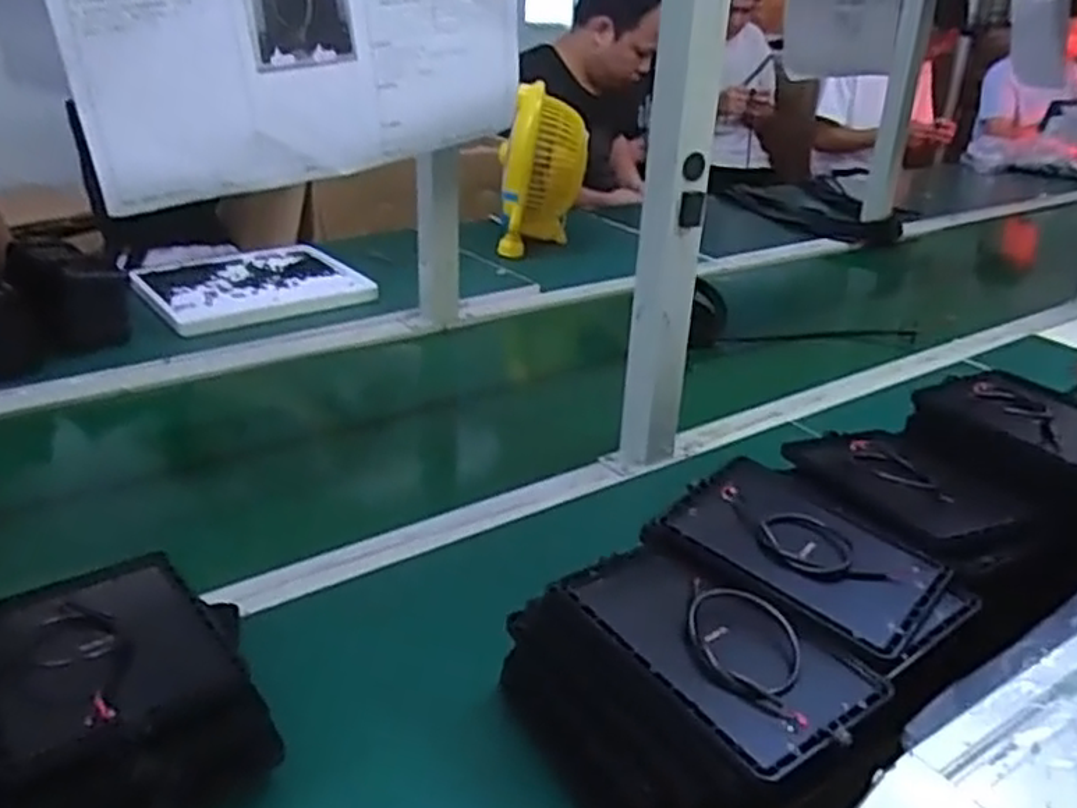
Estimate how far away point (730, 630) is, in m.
0.49
